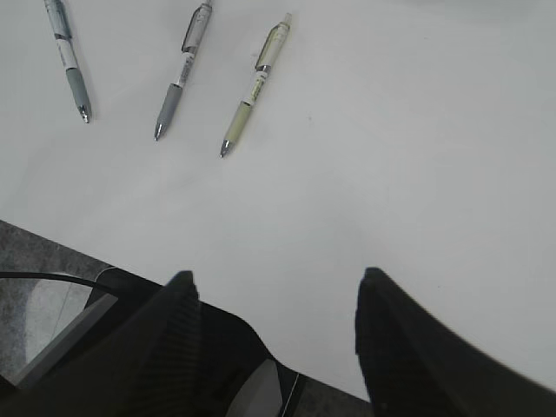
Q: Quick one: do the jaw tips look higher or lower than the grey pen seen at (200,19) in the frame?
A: lower
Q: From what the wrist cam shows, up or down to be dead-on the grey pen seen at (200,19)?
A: up
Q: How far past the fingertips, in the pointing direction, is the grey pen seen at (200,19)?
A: 33.9 cm
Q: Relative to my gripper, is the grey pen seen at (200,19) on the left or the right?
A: left
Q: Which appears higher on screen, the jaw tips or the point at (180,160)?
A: the point at (180,160)
